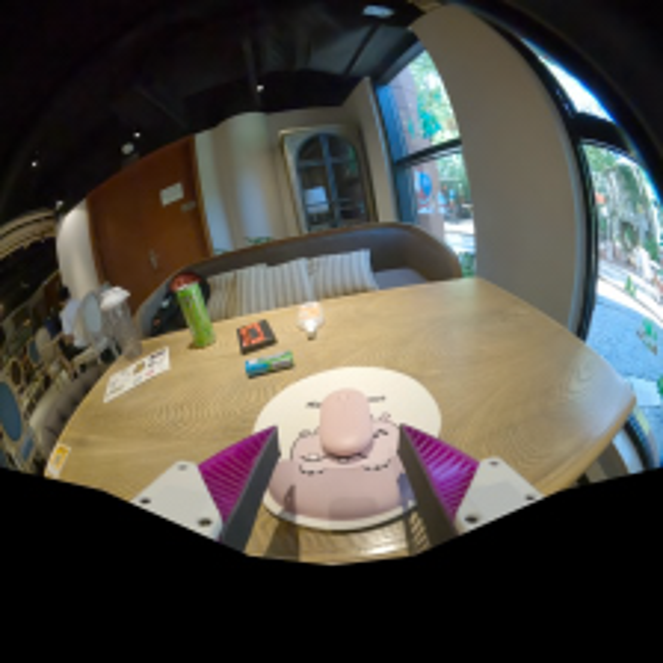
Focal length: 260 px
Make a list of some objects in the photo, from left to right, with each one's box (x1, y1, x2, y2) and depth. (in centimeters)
brown wooden door: [89, 139, 210, 311], 252.3 cm
white printed paper: [104, 346, 169, 403], 53.9 cm
grey sofa: [133, 222, 462, 337], 149.1 cm
white printed paper: [160, 184, 184, 207], 242.7 cm
green cylindrical can: [178, 284, 216, 346], 52.1 cm
striped cushion: [207, 272, 237, 323], 148.5 cm
striped cushion: [234, 263, 275, 317], 133.3 cm
black red box: [237, 320, 275, 355], 53.7 cm
blue green small package: [246, 352, 293, 379], 42.0 cm
round mouse pad: [255, 367, 441, 530], 20.8 cm
striped cushion: [269, 258, 314, 308], 134.0 cm
arched glass cabinet: [281, 127, 376, 234], 226.5 cm
striped cushion: [311, 249, 379, 299], 131.9 cm
pink computer mouse: [320, 388, 373, 456], 28.4 cm

